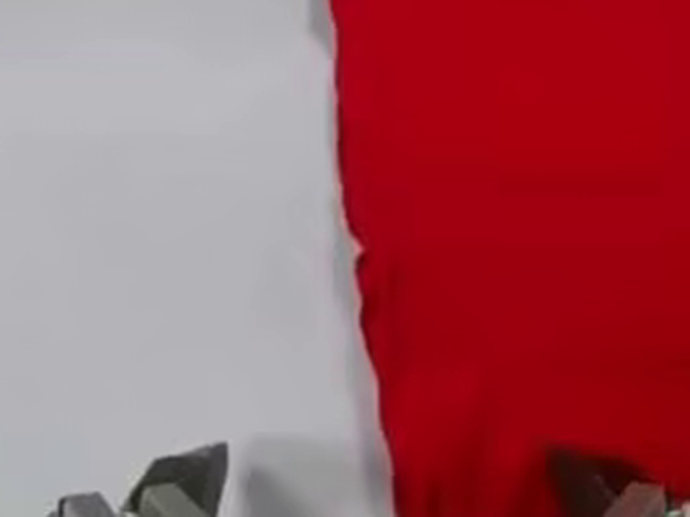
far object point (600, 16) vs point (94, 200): Point (600, 16)
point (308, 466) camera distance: 26 centimeters
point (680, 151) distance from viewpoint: 36 centimeters
